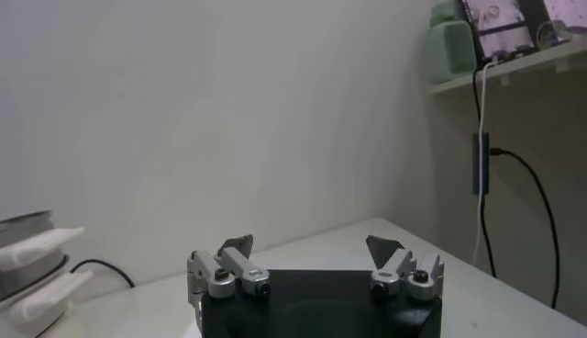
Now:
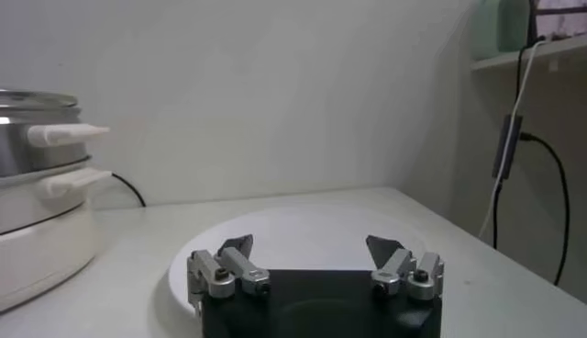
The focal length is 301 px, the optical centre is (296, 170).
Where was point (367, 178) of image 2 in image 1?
[354, 213]
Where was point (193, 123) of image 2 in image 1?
[172, 192]
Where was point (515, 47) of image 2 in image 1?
[465, 67]
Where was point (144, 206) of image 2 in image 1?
[132, 286]
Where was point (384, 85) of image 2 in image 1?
[354, 122]
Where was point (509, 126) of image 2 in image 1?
[479, 143]
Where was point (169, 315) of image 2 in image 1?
out of view
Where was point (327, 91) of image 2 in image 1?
[300, 137]
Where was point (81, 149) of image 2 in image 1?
[56, 255]
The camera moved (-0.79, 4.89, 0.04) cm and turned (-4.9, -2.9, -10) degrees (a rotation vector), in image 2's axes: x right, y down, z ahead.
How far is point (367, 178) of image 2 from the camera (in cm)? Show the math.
In image 1: (354, 213)
Lens distortion: small
With the camera's turn undone = (354, 213) rotated by (4.9, 2.9, 10) degrees = (363, 198)
Disparity in y = 198 - 178 = 20 px
Pixels from centre = 198 - 170 = 28 px
Depth = (focal length · move down - pixels from centre · move ahead) / disparity = (301 · 4.89 - 28 · 0.04) / 20 = (1471.89 - 1.12) / 20 = 1470.77 / 20 = 73.5 cm
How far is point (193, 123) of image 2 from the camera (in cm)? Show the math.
In image 1: (172, 192)
Lens distortion: small
With the camera's turn undone = (172, 192) rotated by (4.9, 2.9, 10) degrees = (190, 146)
Disparity in y = 146 - 123 = 23 px
Pixels from centre = 146 - 170 = -24 px
Depth = (focal length · move down - pixels from centre · move ahead) / disparity = (301 · 4.89 - (-24) · 0.04) / 23 = (1471.89 - (-0.96)) / 23 = 1472.85 / 23 = 64.0 cm
